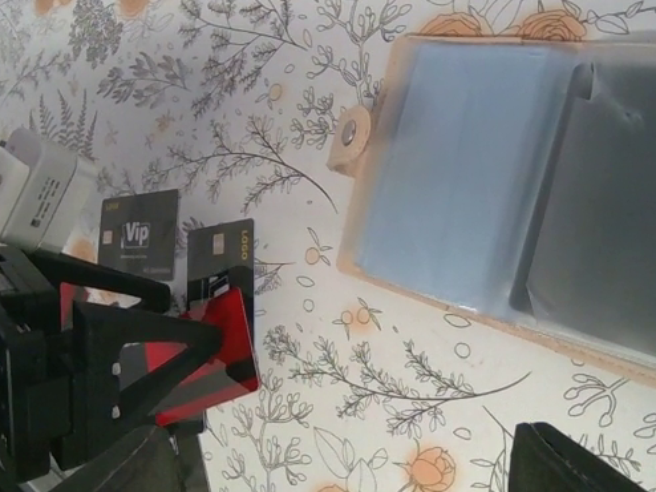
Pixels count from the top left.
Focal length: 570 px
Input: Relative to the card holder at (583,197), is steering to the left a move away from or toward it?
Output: Away from.
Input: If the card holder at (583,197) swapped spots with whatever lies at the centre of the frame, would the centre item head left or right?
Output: Right.
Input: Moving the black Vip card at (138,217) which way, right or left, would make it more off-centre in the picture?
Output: Left.
